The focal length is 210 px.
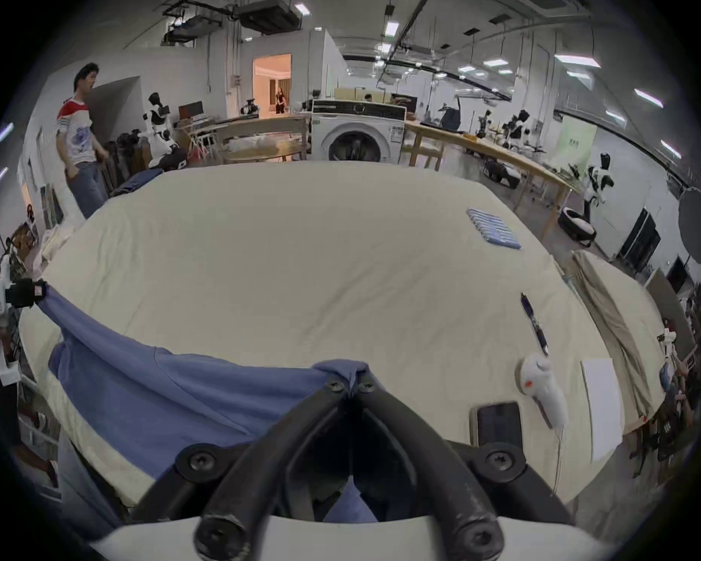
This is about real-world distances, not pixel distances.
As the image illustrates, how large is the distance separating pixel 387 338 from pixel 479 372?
0.150 metres

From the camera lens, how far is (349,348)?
0.281 metres

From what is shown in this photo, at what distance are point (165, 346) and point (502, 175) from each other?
179.56 inches

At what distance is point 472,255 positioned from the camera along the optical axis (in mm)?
446

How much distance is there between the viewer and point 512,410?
0.205 m

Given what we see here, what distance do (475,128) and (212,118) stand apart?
296.05 inches

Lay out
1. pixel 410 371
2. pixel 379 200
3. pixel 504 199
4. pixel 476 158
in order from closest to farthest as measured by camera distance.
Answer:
1. pixel 410 371
2. pixel 379 200
3. pixel 504 199
4. pixel 476 158

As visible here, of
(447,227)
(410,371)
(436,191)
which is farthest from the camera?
(436,191)

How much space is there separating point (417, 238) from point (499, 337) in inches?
10.81

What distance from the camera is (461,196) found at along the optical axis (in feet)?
2.313

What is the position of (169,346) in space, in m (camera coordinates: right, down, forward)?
(-0.282, 0.104, 0.247)

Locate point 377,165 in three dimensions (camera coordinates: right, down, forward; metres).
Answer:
(0.116, -0.495, 0.840)

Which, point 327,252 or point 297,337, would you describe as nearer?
point 297,337

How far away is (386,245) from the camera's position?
439mm

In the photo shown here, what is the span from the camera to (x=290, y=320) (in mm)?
305

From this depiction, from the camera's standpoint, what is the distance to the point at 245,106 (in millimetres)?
2421

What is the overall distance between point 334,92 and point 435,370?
321.95 inches

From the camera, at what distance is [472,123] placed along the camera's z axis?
4996 millimetres

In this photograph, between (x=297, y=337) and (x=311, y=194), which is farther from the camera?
(x=311, y=194)

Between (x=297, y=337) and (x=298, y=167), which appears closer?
(x=297, y=337)

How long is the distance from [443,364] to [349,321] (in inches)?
5.89

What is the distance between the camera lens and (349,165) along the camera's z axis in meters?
0.826

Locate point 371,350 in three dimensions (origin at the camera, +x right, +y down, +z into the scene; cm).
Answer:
(2.9, 9.5, 28.1)
